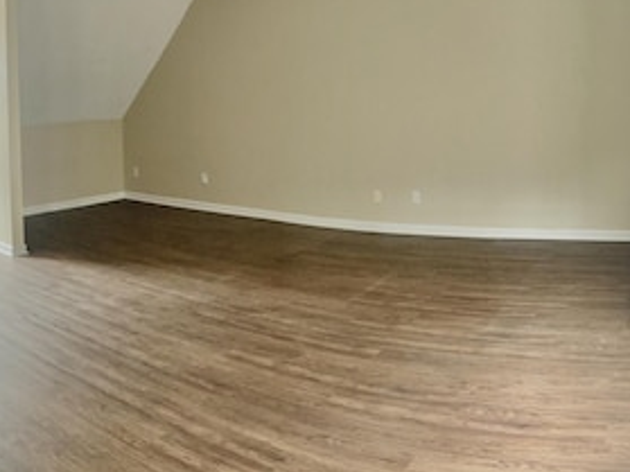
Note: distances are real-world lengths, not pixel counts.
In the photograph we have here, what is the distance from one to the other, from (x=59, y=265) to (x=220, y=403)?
354 cm

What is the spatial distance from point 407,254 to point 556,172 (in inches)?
57.8

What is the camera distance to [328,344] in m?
5.25

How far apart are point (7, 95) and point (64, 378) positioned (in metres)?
3.69

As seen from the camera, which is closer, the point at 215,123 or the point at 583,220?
the point at 583,220

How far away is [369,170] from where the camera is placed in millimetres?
8958

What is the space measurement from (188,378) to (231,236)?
431 cm

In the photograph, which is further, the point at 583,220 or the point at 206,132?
the point at 206,132

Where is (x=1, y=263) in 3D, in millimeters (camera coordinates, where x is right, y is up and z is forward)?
(-2551, -221, 7343)

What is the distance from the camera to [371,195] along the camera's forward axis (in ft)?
29.5

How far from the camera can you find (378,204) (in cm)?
898

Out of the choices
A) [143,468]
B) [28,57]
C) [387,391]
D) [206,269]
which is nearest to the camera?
[143,468]

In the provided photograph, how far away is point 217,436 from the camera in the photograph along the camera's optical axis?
381 cm

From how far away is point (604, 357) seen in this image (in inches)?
199

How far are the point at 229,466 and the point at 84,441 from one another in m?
0.63

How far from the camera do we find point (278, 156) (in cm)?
951

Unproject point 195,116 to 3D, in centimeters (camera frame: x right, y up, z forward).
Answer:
(-130, 130, 1011)

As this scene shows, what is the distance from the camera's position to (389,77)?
343 inches

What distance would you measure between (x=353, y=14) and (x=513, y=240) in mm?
2490

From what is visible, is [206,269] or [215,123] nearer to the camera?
[206,269]

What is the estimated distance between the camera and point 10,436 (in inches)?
145

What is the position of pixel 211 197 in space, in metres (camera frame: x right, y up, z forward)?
(-1.14, 0.42, 10.21)

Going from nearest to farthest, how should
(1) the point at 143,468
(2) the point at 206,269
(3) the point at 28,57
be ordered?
(1) the point at 143,468 < (2) the point at 206,269 < (3) the point at 28,57
